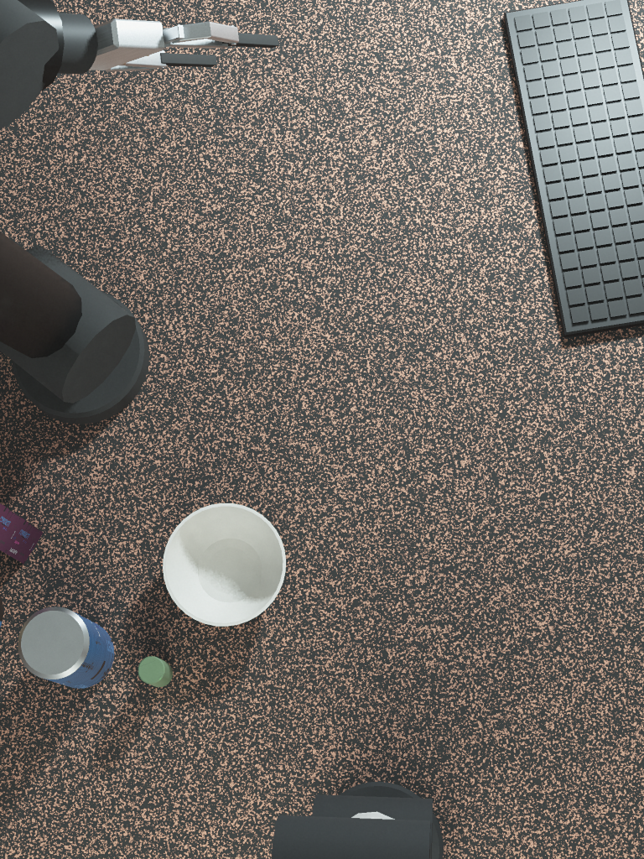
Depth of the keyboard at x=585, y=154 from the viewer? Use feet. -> 5.3 feet
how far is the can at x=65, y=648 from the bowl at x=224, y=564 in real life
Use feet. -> 0.6 feet
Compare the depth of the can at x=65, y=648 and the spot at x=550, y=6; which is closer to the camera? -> The can at x=65, y=648
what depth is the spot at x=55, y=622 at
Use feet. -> 4.7 feet
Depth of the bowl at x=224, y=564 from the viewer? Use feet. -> 5.1 feet
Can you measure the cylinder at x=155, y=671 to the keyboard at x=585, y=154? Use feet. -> 2.2 feet
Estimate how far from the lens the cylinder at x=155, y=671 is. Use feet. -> 4.9 feet
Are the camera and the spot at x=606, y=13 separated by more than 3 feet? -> Yep
